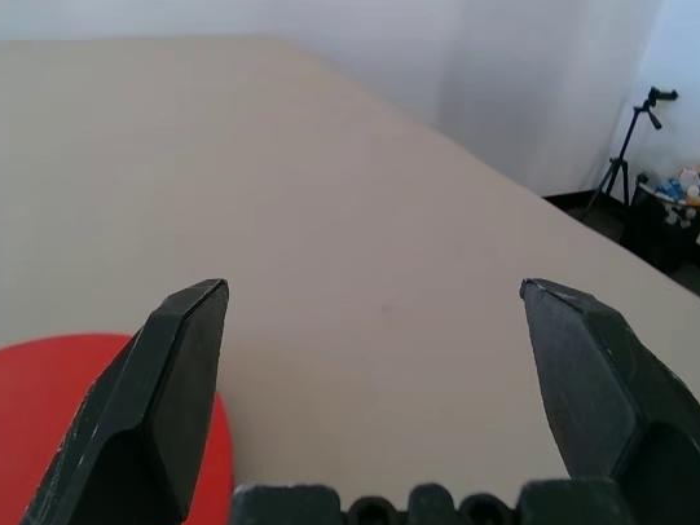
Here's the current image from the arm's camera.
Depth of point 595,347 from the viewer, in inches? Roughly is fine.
4 in, roughly.
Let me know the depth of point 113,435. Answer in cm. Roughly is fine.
Roughly 7 cm.
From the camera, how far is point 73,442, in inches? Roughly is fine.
Roughly 3 in.
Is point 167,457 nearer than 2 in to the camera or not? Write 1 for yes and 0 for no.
0
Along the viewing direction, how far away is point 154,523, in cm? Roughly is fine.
8 cm from the camera.
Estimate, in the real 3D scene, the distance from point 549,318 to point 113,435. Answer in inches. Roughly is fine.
About 3 in apart.
